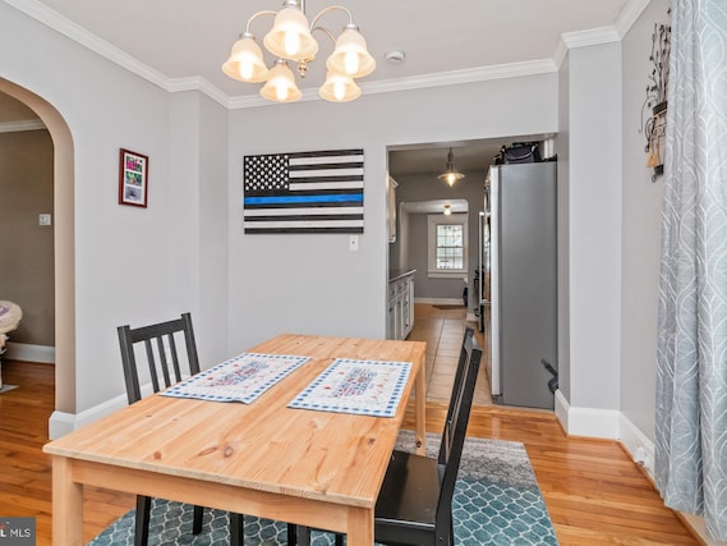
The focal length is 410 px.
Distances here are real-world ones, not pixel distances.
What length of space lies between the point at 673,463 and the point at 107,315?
3.13 meters

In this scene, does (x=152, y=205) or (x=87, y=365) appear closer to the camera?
(x=87, y=365)

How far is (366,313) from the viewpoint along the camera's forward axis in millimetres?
3364

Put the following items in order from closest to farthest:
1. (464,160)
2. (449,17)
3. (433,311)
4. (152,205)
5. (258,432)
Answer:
(258,432), (449,17), (152,205), (464,160), (433,311)

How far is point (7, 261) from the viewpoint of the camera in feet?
14.4

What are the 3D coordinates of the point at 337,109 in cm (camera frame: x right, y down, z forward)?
(-21, -135, 338)

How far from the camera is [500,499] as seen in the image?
197cm

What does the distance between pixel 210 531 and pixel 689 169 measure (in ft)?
7.55

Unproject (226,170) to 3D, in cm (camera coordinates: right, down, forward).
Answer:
(-122, -91, 361)

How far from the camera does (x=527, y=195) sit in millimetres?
3047

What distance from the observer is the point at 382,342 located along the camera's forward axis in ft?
7.08

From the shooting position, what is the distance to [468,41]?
8.76ft

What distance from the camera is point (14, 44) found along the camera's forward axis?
2.15 metres

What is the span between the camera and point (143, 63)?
115 inches

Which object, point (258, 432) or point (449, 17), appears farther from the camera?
point (449, 17)

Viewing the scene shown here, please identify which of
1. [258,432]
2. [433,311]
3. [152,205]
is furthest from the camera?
[433,311]

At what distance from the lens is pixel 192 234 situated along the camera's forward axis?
3257 mm

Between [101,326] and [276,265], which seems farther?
[276,265]

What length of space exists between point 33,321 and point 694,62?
18.4 feet

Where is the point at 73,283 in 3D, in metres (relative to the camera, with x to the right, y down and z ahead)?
(-1.81, 0.06, 2.52)

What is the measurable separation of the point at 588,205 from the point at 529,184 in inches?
20.0

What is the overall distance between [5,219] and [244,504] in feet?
16.8

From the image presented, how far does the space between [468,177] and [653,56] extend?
5.19m
